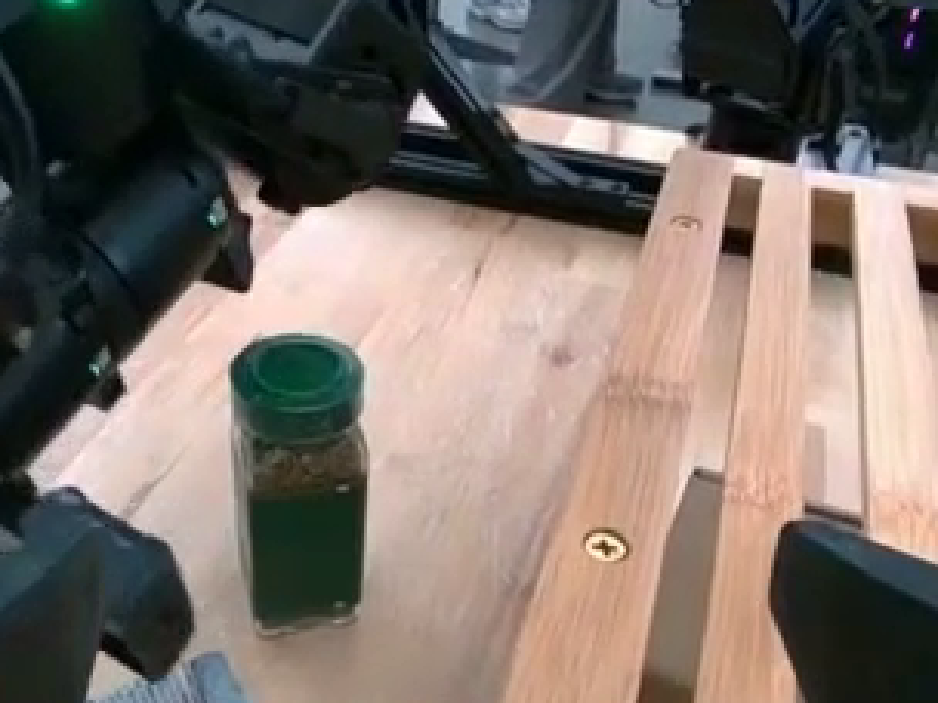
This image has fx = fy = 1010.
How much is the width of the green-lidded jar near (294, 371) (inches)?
The green-lidded jar near (294, 371): about 1.7 inches.
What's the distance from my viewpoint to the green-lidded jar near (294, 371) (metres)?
About 0.334 metres from the camera.
